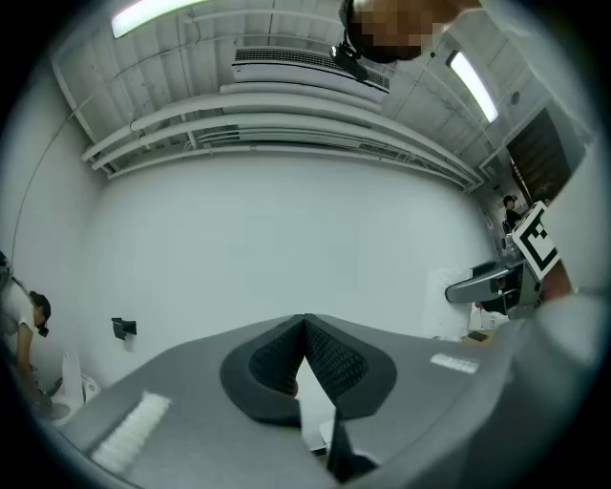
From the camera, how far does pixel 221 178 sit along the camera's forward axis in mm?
1030

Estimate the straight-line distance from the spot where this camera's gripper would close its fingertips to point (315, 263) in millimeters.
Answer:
786

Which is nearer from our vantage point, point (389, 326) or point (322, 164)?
point (389, 326)

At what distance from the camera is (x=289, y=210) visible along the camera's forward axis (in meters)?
1.008

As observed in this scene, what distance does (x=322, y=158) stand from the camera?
4.317 ft

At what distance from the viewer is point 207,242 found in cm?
82.6

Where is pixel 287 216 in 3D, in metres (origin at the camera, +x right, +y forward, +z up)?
(-0.123, 0.988, 0.190)

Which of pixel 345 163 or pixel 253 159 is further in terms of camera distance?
pixel 345 163

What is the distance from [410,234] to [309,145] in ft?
4.271

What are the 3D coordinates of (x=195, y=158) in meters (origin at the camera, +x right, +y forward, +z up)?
(-1.069, 1.070, 0.830)

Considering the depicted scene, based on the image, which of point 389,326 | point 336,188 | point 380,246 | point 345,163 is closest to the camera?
point 389,326

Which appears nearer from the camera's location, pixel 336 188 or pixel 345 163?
pixel 336 188

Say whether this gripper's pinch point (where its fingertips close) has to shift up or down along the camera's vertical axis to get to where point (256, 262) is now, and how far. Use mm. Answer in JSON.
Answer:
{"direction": "down", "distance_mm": 59}

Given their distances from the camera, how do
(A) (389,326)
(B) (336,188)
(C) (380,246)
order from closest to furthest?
(A) (389,326), (C) (380,246), (B) (336,188)

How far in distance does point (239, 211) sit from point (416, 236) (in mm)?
1538

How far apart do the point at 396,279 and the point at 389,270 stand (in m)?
0.092

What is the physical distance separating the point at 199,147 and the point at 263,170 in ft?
2.366

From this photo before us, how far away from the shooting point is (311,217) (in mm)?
1016

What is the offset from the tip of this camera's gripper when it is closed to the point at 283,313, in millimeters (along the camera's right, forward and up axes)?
(-133, 642, -341)

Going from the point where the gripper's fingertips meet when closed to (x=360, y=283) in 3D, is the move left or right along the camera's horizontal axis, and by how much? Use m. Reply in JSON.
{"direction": "right", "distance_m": 0.352}

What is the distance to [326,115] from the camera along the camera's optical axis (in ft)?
3.359

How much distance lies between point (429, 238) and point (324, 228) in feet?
3.752

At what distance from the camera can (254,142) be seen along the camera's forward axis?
3.872 feet

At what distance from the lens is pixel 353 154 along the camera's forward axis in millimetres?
1318

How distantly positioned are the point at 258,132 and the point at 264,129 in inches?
2.73

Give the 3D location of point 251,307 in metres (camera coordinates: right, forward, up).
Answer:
(-0.301, 0.737, -0.356)

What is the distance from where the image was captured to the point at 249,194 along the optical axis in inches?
39.81
